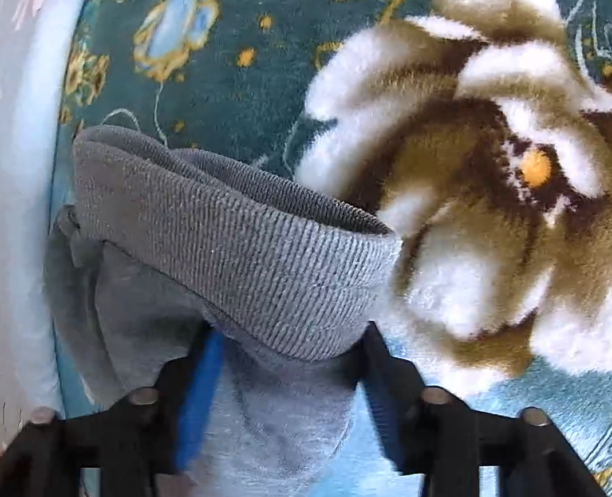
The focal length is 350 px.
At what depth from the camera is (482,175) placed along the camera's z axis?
0.10m

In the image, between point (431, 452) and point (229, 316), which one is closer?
point (431, 452)

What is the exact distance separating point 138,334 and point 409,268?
0.10 metres

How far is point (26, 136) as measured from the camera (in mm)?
242

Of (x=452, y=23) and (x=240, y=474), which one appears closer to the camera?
(x=452, y=23)

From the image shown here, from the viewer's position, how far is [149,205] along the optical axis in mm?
101

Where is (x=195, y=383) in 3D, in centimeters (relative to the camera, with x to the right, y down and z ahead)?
(-2.8, 3.5, 8.3)

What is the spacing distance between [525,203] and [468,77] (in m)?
0.05

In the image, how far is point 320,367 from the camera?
0.349ft

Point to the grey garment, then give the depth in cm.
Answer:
[229,247], 9.3 cm

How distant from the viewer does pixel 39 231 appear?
28.0cm

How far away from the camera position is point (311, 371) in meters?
0.11

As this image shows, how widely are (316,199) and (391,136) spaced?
3.5 cm

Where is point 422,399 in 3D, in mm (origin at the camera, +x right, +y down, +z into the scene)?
(29, 37, 77)

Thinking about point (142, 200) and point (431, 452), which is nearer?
point (431, 452)

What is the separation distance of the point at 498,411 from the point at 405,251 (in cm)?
7.1

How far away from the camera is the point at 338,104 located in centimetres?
12.5

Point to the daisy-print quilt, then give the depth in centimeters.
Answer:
[0, 166], 24.5 centimeters

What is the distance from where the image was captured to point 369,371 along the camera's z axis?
0.10m
